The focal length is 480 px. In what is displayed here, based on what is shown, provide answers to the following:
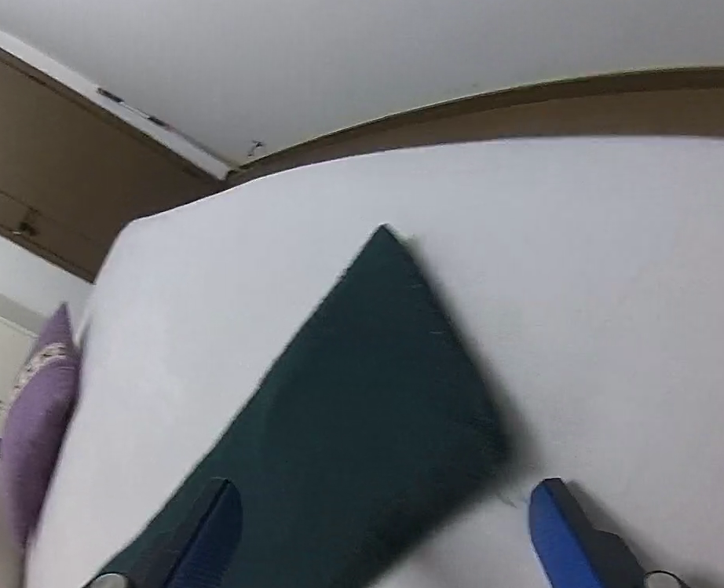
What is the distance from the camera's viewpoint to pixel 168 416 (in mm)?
430

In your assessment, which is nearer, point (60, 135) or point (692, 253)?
point (692, 253)

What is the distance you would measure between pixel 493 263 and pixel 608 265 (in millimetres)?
61

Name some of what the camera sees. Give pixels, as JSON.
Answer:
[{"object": "sleeve cuff", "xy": [398, 399]}]

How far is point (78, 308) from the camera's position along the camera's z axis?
2290 millimetres

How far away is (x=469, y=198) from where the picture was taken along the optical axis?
0.27 meters

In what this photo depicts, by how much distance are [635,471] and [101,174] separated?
269.3cm

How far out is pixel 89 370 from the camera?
838mm

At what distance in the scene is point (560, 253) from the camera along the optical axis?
0.682 feet

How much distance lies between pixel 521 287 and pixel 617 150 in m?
0.09

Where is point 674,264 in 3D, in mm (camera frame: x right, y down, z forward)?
(124, -16, 165)

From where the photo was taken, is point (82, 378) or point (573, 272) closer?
point (573, 272)

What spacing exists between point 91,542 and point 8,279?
86.85 inches

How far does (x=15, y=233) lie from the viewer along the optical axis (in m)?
2.03

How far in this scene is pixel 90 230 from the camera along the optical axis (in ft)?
7.52

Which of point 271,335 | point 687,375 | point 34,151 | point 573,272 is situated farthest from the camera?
point 34,151

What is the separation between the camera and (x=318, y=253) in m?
0.35

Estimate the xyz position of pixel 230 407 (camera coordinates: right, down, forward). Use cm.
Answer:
(-9.8, 8.1, 34.0)
